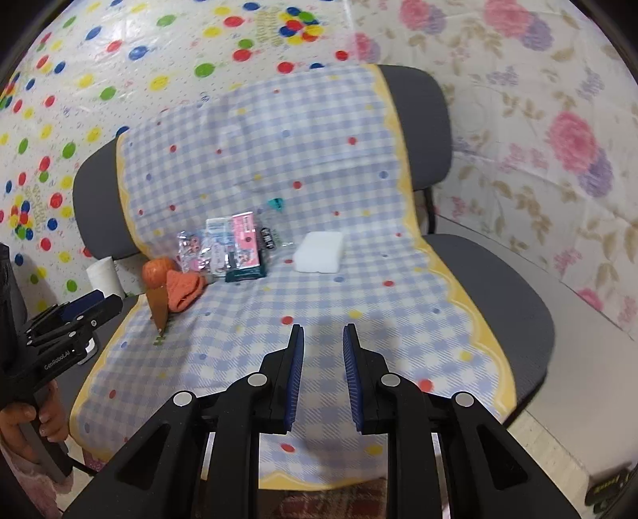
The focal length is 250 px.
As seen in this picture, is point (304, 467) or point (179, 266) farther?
point (179, 266)

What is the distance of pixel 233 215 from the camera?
0.434 m

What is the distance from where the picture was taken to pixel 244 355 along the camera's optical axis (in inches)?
9.84

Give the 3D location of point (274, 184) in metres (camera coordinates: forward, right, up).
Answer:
(0.421, -0.085, 0.159)

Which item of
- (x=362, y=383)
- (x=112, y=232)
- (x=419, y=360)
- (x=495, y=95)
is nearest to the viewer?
(x=362, y=383)

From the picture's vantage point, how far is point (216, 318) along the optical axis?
0.313 meters

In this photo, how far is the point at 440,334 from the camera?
9.65 inches

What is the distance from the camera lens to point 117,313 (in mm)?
163

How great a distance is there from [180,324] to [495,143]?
66.7 cm

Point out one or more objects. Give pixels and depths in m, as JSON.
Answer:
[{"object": "checked cloth", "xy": [319, 319], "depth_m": 0.295}, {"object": "apple", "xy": [158, 270], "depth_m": 0.421}]

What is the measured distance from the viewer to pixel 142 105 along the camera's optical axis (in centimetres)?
38.1

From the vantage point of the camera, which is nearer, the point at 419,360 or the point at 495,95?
the point at 419,360

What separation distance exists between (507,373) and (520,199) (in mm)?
381

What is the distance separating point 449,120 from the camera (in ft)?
1.215

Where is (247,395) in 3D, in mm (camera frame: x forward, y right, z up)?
(68, -23, -39)

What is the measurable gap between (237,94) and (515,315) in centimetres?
57.4

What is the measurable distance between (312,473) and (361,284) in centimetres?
25.3

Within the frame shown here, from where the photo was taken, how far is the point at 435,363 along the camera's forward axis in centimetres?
21.7
